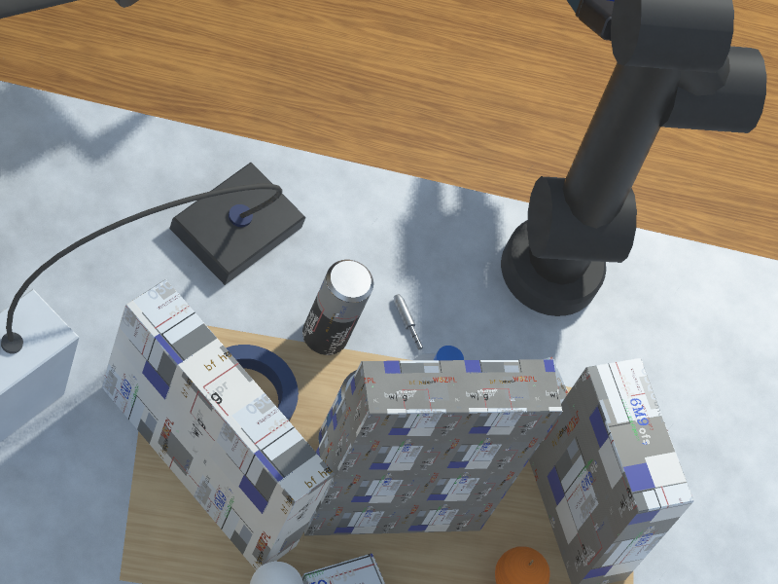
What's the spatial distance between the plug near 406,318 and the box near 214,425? Roughly 0.37 m
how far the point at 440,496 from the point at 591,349 Roughly 0.34 m
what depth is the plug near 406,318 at Roughly 2.62 m
